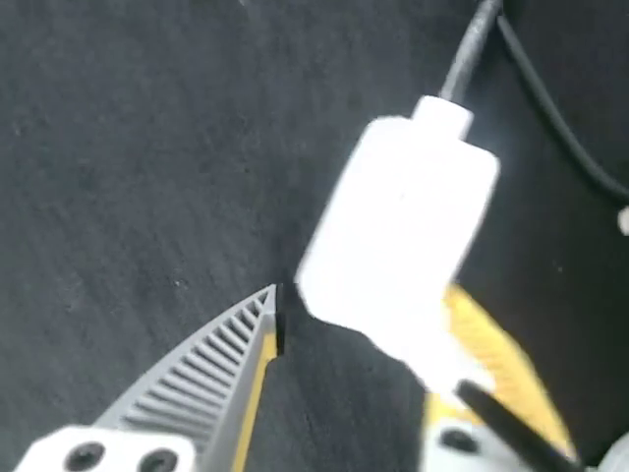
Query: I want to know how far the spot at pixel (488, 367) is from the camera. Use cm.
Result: Its depth is about 9.0 centimetres.
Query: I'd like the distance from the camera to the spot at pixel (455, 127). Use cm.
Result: Close to 10.2 centimetres.
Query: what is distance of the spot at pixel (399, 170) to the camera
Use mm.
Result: 100 millimetres from the camera.
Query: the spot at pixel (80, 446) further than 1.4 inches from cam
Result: Yep.
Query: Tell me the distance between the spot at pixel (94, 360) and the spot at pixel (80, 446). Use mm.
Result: roughly 73 millimetres
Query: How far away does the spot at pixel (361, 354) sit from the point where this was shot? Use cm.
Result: Approximately 13.0 centimetres.
